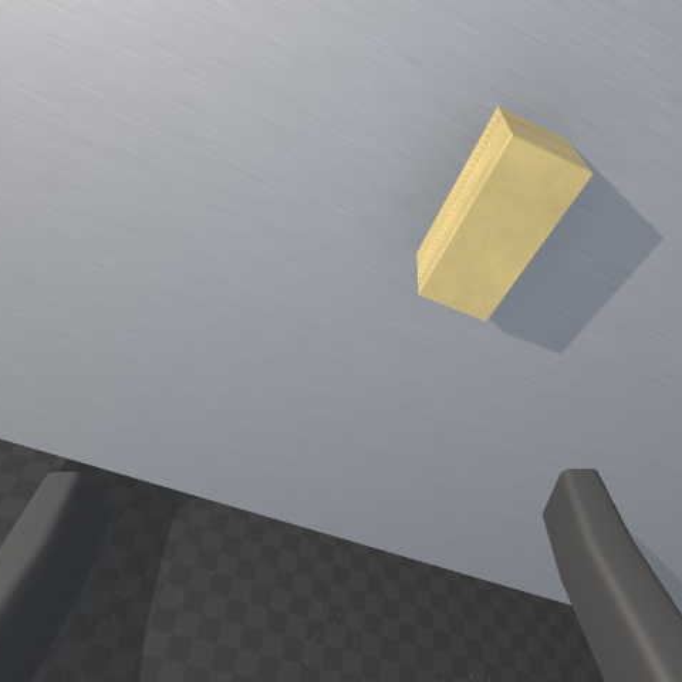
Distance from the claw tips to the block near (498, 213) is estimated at 4.9 inches.
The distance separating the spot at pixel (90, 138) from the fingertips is 7.5 inches.
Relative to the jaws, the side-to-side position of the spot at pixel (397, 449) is 1.2 inches right.
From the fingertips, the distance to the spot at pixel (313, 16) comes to 6.6 inches.
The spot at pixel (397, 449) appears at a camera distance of 13.3 inches.
